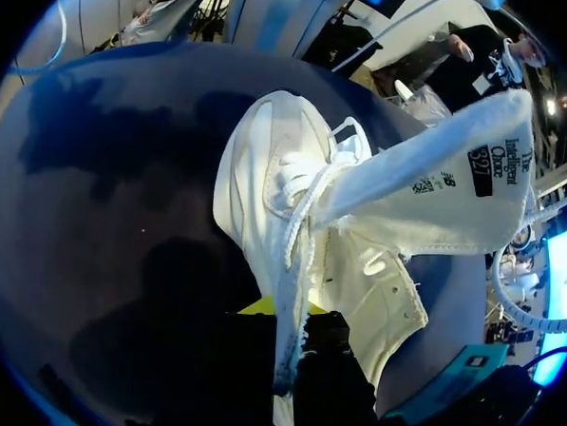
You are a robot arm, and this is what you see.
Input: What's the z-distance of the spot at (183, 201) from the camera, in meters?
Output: 0.173 meters
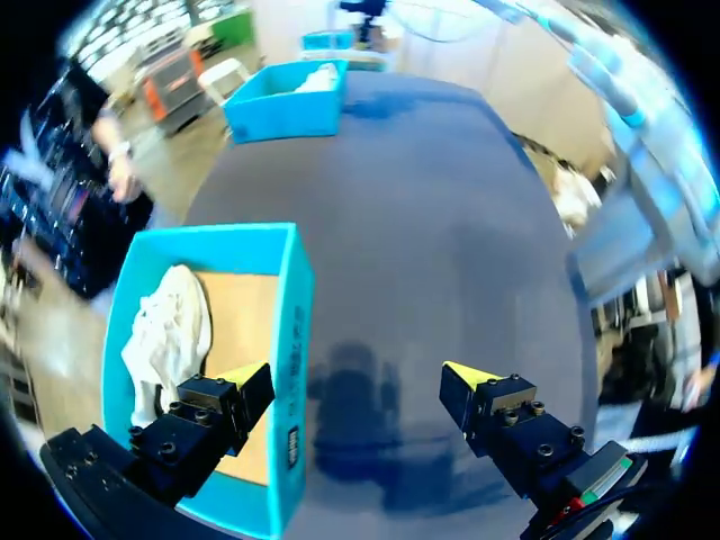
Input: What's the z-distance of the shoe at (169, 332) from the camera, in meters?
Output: 0.250 meters
